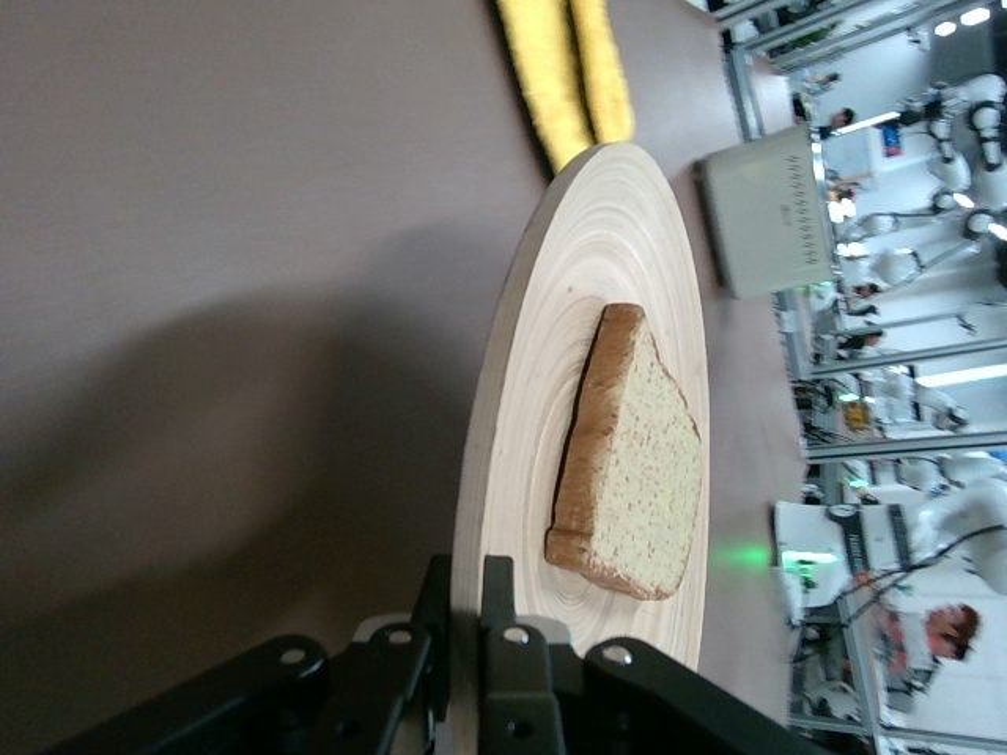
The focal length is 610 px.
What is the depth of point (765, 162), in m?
0.927
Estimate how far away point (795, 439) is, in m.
1.585
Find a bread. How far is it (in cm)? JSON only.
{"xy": [631, 475], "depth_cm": 23.8}
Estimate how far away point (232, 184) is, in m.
0.232
